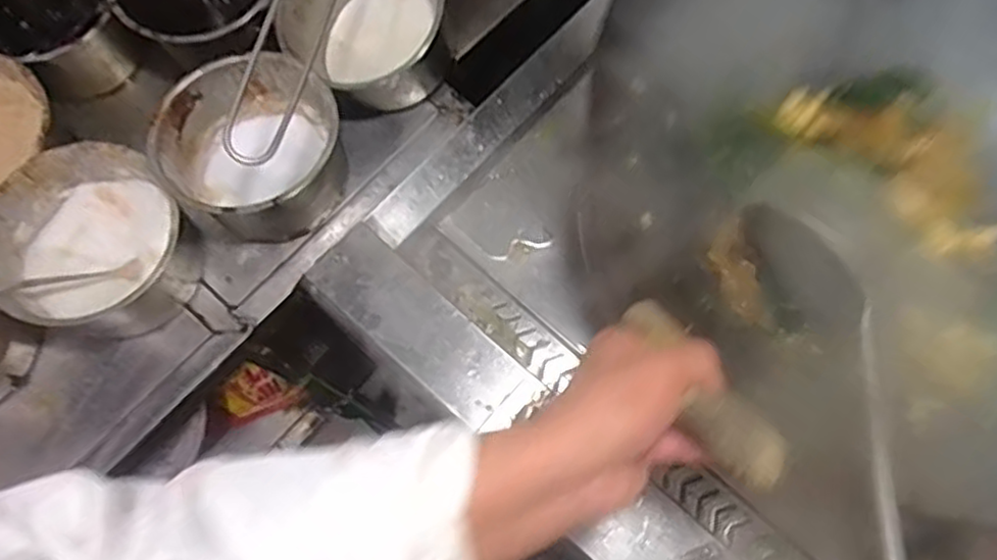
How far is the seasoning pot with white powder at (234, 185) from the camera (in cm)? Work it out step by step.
Endpoints: (146, 149), (345, 150)
True span ≈ 17.7 cm
Span in pixels = √((345 - 146)² + (150 - 149)²) = 199 px
Focal length ≈ 740 px
Depth = focal length × true span / span in pixels = 740 × 17.7 / 199 = 65.8 cm
